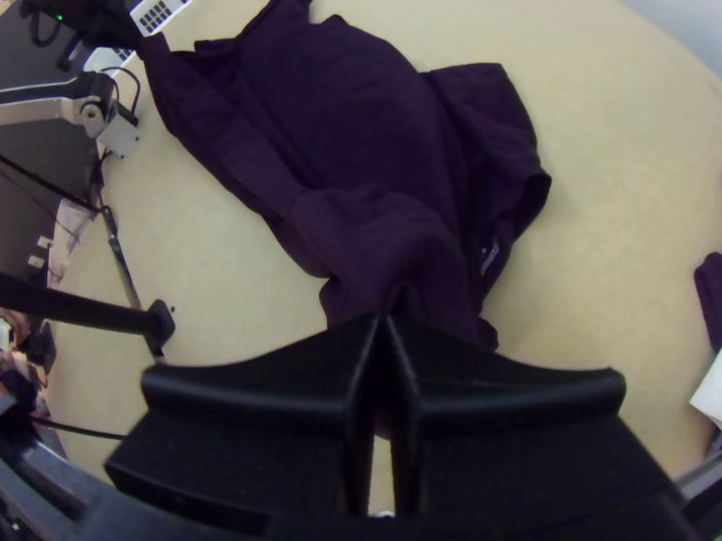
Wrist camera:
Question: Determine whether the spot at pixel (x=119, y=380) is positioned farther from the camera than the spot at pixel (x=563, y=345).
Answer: yes

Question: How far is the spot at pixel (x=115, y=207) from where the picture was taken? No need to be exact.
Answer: 0.42 metres

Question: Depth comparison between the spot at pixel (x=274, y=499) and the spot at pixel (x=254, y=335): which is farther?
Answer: the spot at pixel (x=254, y=335)

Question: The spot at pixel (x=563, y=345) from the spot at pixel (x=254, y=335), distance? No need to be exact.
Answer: 0.27 metres

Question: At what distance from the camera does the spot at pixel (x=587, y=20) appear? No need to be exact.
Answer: 0.28 metres

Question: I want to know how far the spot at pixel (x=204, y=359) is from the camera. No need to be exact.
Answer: 0.33 metres

